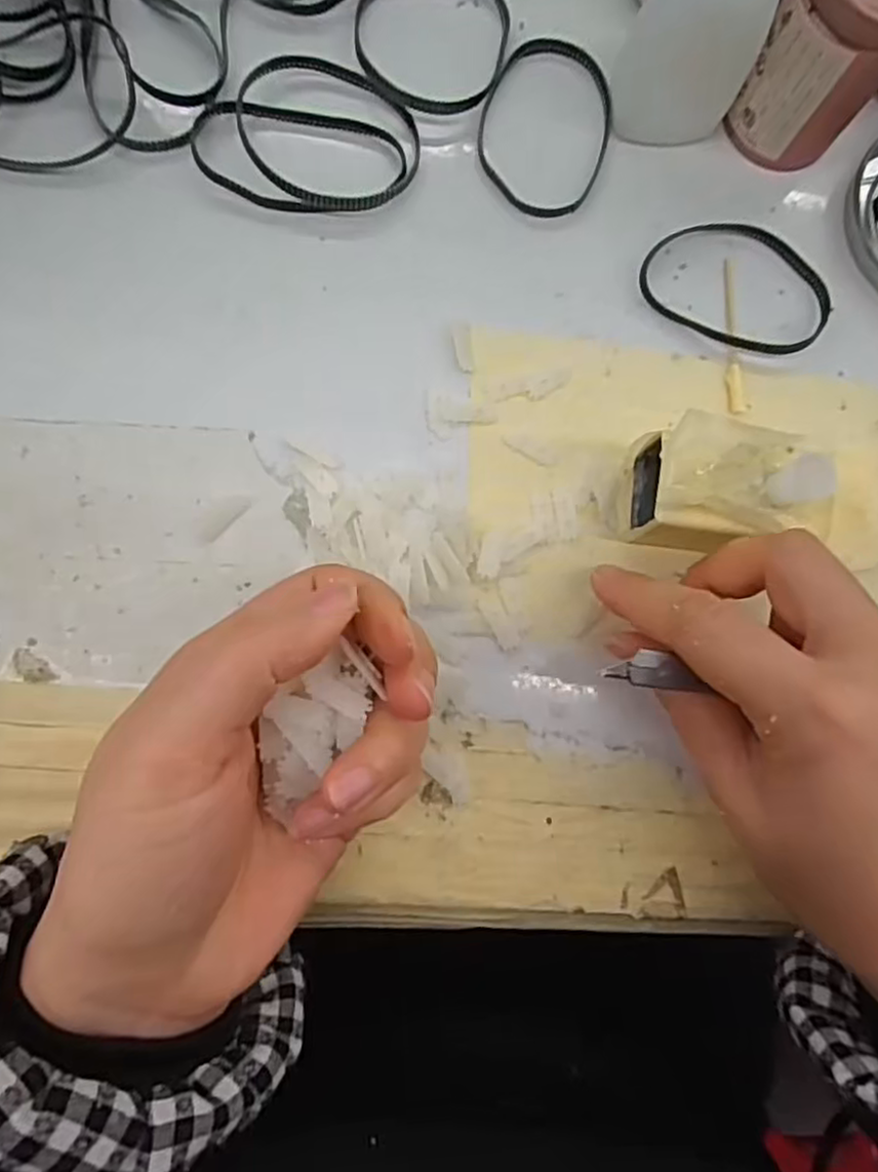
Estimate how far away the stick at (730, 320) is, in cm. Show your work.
Opposite edges: (724, 259), (741, 416)
Actual size ~ 5.7 cm
Size in pixels = sqrt((741 - 724)**2 + (416 - 259)**2) = 158 px
Focal length ~ 720 px
Distance = focal length * actual size / size in pixels = 720 * 5.7 / 158 = 26.0 cm
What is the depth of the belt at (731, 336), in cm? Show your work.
Opposite edges: (652, 246), (824, 329)
Actual size ~ 7.0 cm
Size in pixels = sqrt((824 - 652)**2 + (329 - 246)**2) = 191 px
Distance = focal length * actual size / size in pixels = 720 * 7.0 / 191 = 26.4 cm
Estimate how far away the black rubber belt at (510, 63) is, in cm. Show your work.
Opposite edges: (543, 37), (543, 219)
Actual size ~ 6.6 cm
Size in pixels = 219 - 37 = 182 px
Distance = focal length * actual size / size in pixels = 720 * 6.6 / 182 = 26.1 cm
